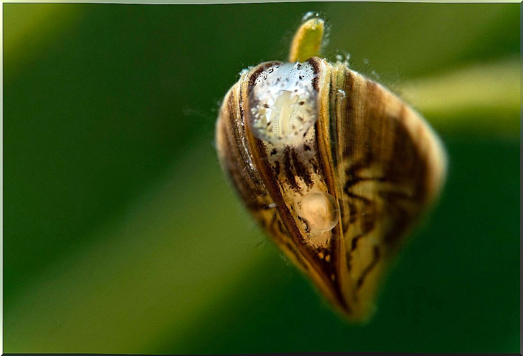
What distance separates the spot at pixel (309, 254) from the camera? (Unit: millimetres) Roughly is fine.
approx. 45 millimetres
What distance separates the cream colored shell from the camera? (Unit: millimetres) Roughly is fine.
approx. 41 millimetres
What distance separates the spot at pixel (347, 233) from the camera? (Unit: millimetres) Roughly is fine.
approx. 45 millimetres
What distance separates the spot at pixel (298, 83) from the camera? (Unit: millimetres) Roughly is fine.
approx. 41 millimetres
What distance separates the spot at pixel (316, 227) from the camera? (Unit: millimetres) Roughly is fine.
approx. 44 millimetres
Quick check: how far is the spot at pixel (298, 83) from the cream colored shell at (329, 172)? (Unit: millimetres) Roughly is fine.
approx. 5 millimetres
